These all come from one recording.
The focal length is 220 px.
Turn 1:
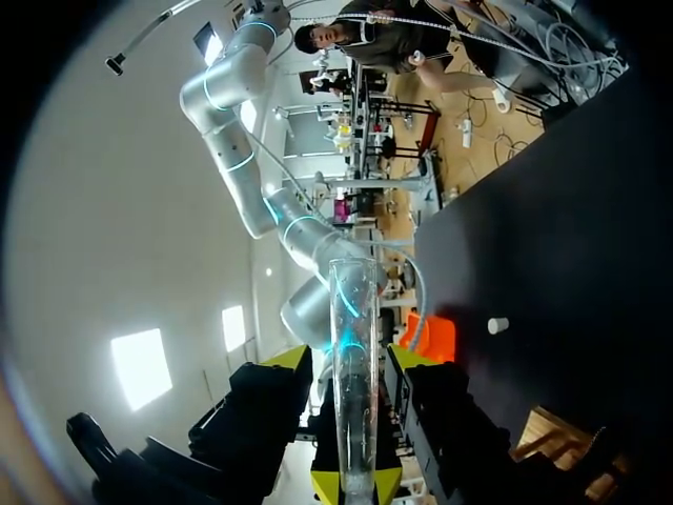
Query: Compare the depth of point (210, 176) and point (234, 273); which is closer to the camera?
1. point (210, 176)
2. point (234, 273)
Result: 1
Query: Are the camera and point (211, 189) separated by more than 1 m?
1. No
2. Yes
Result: 2
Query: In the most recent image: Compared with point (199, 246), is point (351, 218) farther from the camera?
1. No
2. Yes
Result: 2
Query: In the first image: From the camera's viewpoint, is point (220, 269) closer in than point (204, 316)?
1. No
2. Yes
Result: 1
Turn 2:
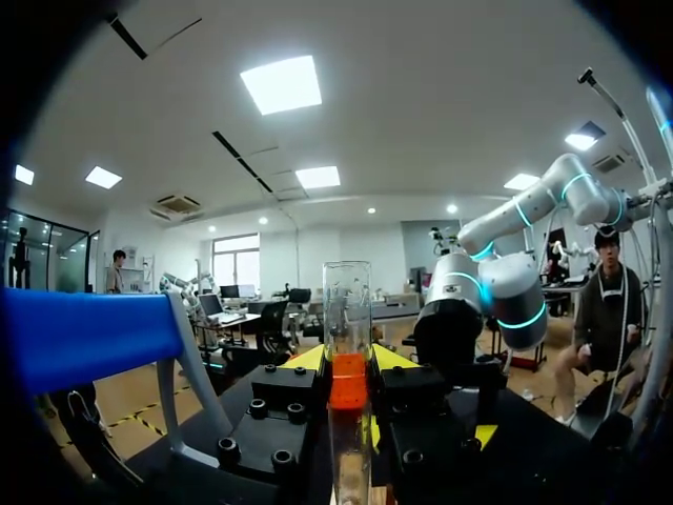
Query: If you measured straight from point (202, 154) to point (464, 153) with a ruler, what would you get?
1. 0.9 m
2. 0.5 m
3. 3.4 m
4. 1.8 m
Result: 3
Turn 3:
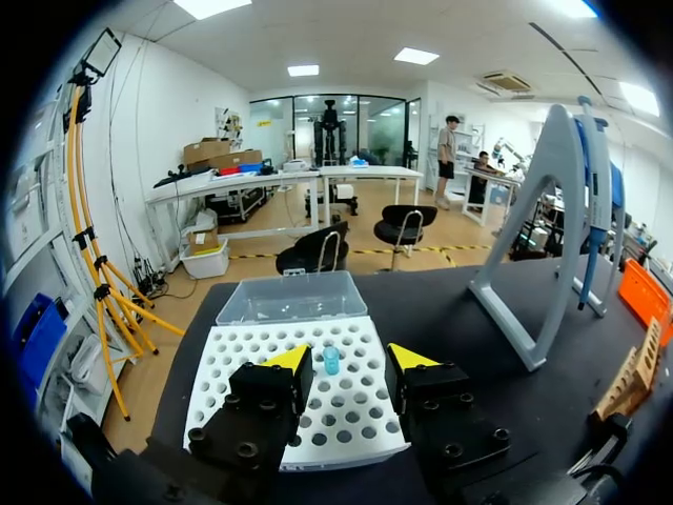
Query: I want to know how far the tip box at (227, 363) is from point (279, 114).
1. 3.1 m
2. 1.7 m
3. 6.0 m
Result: 3
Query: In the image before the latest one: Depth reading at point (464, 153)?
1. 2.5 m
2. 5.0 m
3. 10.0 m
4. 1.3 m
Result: 1
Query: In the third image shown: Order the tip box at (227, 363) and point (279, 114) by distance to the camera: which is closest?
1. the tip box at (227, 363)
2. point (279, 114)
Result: 1
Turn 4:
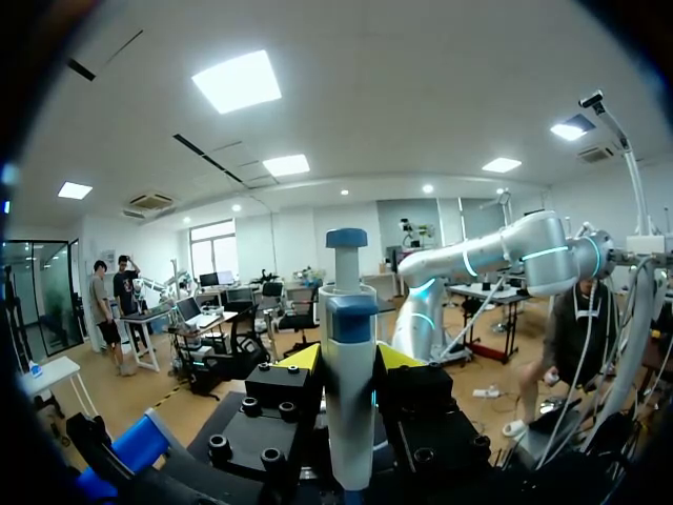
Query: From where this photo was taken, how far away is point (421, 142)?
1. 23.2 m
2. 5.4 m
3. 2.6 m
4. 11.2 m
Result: 3
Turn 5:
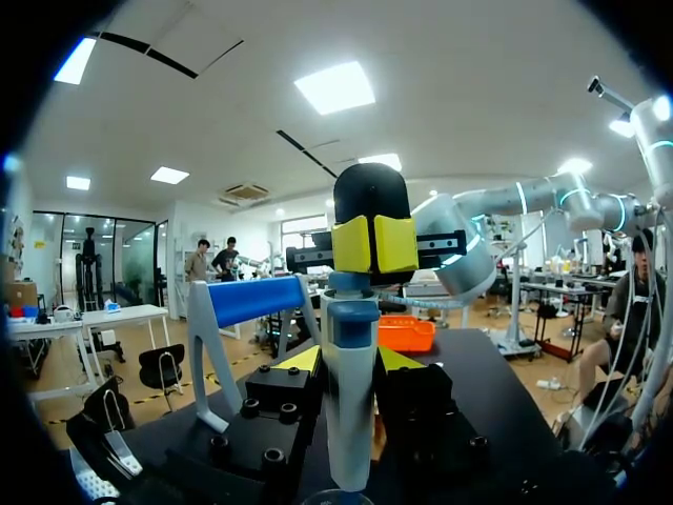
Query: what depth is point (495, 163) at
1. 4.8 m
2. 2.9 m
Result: 2
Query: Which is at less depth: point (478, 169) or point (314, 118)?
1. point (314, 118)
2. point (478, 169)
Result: 1
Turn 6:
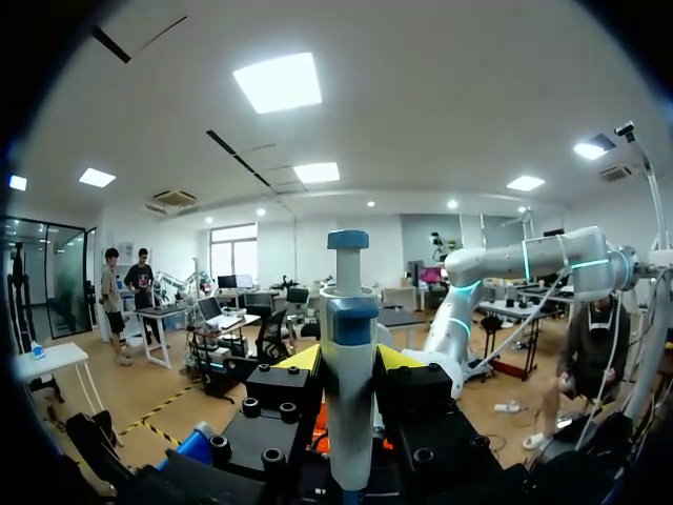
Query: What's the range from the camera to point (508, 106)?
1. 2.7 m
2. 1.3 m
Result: 2
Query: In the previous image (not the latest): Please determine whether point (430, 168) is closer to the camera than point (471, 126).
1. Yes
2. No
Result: 2
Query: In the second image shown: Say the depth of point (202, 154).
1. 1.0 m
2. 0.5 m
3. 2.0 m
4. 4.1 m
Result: 3
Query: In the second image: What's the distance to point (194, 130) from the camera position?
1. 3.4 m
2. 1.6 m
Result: 2
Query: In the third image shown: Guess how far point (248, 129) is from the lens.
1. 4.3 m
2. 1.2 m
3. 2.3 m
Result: 1
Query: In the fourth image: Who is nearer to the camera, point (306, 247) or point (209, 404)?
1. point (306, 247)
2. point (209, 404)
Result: 2
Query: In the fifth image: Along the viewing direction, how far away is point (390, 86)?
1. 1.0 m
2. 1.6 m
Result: 2
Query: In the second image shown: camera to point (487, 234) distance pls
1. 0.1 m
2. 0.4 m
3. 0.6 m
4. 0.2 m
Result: 3
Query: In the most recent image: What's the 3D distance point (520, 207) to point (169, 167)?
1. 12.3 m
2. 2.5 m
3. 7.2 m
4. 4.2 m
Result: 3
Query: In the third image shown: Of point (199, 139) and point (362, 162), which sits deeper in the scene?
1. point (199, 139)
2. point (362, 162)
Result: 1
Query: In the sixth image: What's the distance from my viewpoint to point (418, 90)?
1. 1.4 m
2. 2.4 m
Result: 1
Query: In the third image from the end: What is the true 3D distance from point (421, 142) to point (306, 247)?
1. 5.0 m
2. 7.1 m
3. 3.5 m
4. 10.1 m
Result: 3
